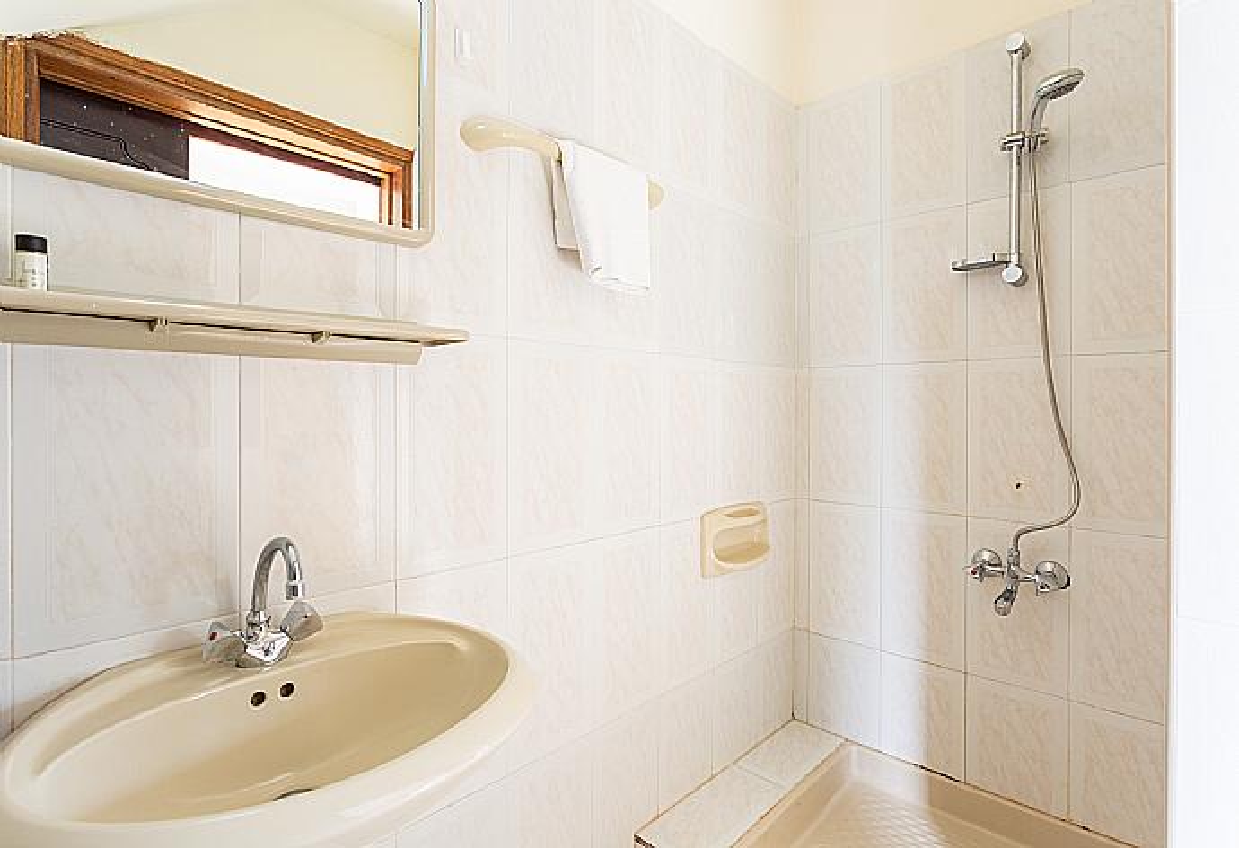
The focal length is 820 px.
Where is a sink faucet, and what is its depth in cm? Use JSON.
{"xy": [259, 617], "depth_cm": 94.1}
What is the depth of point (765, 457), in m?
1.825
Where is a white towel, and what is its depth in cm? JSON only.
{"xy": [604, 216], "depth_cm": 130.1}
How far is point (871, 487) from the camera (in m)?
1.788
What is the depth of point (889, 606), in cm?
175.9
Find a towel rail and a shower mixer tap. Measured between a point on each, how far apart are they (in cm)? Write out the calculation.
Towel rail: pixel (523, 141), depth: about 117.2 cm
Shower mixer tap: pixel (1017, 575), depth: about 152.2 cm
Offset in the image plane: about 111.1 cm
Depth offset = 152.2 - 117.2 = 35.0 cm
Distance = sqrt(offset in the image plane^2 + depth offset^2) = sqrt(111.1^2 + 35.0^2) = 116.5 cm
